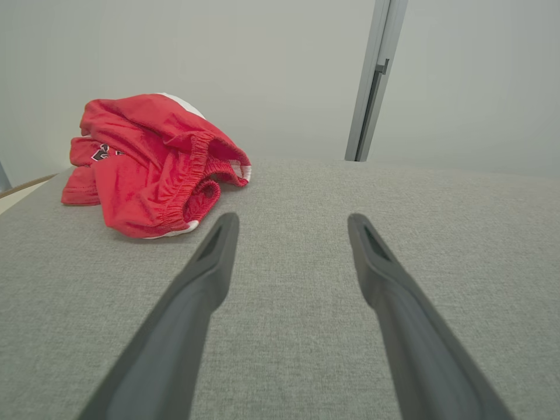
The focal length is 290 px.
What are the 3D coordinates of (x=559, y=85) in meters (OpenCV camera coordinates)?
(0.698, -0.312, 0.624)

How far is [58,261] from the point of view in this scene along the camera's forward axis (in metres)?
0.26

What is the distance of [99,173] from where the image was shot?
302 mm

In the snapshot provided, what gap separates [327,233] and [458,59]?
0.62 m

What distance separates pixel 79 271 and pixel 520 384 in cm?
34.4

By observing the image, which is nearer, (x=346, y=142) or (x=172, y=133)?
(x=172, y=133)

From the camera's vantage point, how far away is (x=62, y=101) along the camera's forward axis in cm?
72.3

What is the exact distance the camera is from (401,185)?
39.3cm

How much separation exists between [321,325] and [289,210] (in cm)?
14.1

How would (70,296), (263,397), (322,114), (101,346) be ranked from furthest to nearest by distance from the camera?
(322,114) → (70,296) → (101,346) → (263,397)

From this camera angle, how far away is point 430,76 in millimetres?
645

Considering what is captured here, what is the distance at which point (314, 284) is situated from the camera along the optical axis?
237 mm

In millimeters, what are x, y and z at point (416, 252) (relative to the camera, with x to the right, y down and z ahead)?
(134, 41, 270)

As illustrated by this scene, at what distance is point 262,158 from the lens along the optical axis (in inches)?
17.82

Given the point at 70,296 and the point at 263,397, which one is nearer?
the point at 263,397

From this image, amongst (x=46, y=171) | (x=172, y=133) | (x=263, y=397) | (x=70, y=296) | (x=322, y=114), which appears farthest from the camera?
(x=46, y=171)

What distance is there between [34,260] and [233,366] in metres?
0.21

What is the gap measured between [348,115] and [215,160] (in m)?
0.49

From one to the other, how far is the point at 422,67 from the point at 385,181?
422mm

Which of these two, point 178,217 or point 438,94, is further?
point 438,94

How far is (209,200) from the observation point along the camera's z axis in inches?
12.36

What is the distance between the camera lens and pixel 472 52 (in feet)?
2.00

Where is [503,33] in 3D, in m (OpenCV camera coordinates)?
(0.507, -0.403, 0.580)
